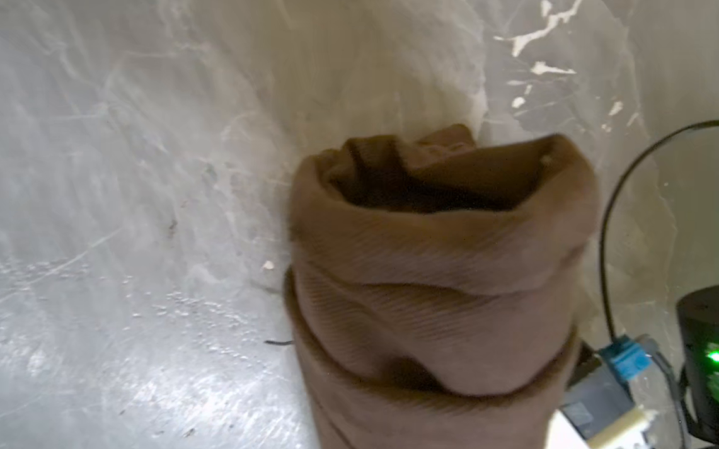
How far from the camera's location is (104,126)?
16.3cm

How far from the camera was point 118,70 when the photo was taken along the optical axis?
161 mm

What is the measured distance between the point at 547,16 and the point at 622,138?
0.08 metres

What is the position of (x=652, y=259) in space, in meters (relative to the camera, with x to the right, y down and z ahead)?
(0.199, 0.024, 0.300)

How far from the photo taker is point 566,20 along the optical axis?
0.753 feet

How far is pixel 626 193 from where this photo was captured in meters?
0.27

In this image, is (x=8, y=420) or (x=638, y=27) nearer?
(x=8, y=420)

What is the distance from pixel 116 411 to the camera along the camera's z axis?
0.594 feet

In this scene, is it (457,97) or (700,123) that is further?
(700,123)

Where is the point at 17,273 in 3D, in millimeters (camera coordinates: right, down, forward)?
(-136, 19, 159)

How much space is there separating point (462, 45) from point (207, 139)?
0.416 feet

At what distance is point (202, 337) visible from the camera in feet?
0.62

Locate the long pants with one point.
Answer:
(433, 281)

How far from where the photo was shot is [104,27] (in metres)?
0.16

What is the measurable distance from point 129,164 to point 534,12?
0.662 ft

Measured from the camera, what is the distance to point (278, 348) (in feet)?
0.67

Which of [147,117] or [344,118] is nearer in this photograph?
[147,117]

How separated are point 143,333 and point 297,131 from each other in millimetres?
109
